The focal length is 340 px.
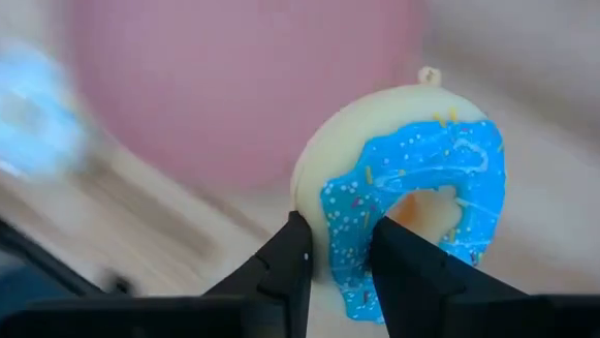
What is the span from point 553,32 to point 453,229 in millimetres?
123

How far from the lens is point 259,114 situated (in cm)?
19.2

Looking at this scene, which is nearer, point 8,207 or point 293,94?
point 293,94

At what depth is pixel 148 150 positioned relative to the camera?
197 millimetres

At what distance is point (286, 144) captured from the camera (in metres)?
0.19

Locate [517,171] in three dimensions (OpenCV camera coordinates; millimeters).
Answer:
(110, 1, 167)

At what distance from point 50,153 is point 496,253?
0.841 feet

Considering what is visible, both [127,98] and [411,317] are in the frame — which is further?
[127,98]

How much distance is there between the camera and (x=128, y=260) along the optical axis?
0.744ft

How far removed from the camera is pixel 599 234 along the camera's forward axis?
0.16 meters

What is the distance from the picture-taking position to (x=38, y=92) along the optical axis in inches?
7.81

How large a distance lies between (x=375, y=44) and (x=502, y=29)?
62mm

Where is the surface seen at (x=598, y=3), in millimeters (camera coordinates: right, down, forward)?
(140, -77, 154)

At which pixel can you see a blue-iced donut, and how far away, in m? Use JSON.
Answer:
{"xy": [410, 212], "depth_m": 0.116}

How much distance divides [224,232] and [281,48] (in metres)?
0.11

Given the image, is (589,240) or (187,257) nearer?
(589,240)

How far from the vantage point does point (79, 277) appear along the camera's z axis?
9.32 inches

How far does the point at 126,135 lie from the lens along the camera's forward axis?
0.636 ft
